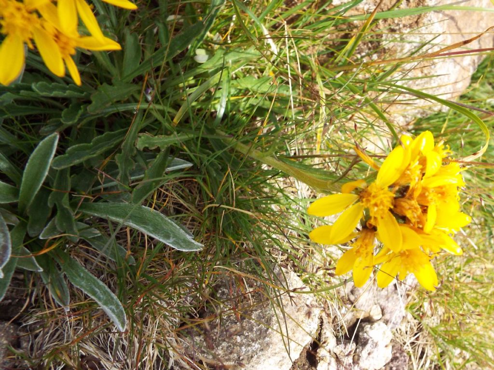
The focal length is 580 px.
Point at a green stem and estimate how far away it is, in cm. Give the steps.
Location: (283, 167)
Endpoints: (223, 139), (338, 190)
Size in the image = √((338 - 223)² + (190 - 139)²) = 126 px
Real size ≈ 4.4 cm
Distance = focal length · real size / size in the image = 580 · 4.4 / 126 = 20.3 cm
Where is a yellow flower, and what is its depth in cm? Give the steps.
Location: (367, 202)
Endpoints: (327, 238), (407, 163)
Size in the image = √((407 - 327)² + (238 - 163)²) = 110 px
Real size ≈ 3.4 cm
Distance = focal length · real size / size in the image = 580 · 3.4 / 110 = 17.9 cm
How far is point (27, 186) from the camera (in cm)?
21.2
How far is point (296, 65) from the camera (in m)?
0.275
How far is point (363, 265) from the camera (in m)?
0.190
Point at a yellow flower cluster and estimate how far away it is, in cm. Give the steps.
Location: (396, 213)
Endpoints: (336, 271), (453, 162)
Size in the image = √((453 - 336)² + (271 - 162)²) = 160 px
Real size ≈ 5.1 cm
Distance = focal length · real size / size in the image = 580 · 5.1 / 160 = 18.5 cm
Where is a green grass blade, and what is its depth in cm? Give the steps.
Location: (458, 110)
Endpoints: (386, 83), (488, 143)
Size in the image = √((488 - 386)² + (143 - 83)²) = 118 px
Real size ≈ 4.1 cm
Distance = focal length · real size / size in the image = 580 · 4.1 / 118 = 20.2 cm
